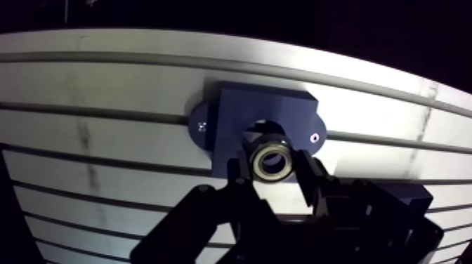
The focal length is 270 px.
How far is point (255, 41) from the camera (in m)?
0.20
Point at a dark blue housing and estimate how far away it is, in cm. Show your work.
Pixel: (260, 116)
Opposite edges: (191, 138), (317, 104)
Size in pixels = sqrt((317 - 191)^2 + (138 - 104)^2) = 131 px
Physical size: about 10.5 cm
Distance from the camera = focal length * physical size / size in pixels = 270 * 10.5 / 131 = 21.6 cm
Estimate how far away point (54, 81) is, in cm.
20.4
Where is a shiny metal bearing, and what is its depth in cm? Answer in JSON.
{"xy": [272, 161], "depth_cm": 18.4}
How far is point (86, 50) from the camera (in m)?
0.20
